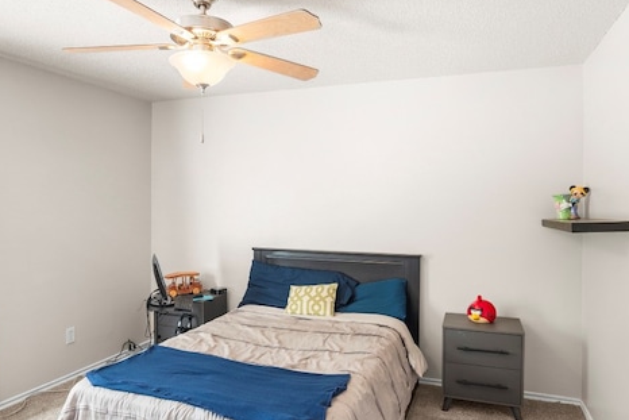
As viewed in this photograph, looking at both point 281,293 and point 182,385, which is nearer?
point 182,385

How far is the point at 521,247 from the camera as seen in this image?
321cm

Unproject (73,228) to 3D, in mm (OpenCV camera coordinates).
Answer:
(-1957, 157, 3533)

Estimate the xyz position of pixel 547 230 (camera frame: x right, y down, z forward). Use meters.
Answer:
(1.68, 0.15, 3.15)

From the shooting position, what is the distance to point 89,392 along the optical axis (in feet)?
6.71

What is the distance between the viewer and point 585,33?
255 cm

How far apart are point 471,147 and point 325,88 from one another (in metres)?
1.29

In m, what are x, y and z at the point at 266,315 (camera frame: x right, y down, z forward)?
(-0.37, 0.82, 3.36)

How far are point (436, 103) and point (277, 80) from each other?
127cm

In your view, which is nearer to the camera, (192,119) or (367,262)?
(367,262)

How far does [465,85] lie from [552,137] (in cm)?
73

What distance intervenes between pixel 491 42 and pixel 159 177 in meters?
3.17

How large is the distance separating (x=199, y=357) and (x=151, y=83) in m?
2.36

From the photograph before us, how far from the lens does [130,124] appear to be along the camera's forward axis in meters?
4.12

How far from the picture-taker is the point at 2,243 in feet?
9.82

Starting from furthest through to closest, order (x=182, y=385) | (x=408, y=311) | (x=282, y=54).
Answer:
1. (x=408, y=311)
2. (x=282, y=54)
3. (x=182, y=385)

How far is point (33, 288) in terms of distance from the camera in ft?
10.5

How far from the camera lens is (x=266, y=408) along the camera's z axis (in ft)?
5.93

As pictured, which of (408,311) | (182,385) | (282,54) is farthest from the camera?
(408,311)

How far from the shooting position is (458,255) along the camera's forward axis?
11.0ft

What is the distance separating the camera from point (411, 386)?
3002mm

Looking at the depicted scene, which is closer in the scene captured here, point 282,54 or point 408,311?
point 282,54

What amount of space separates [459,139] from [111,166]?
2.97 m
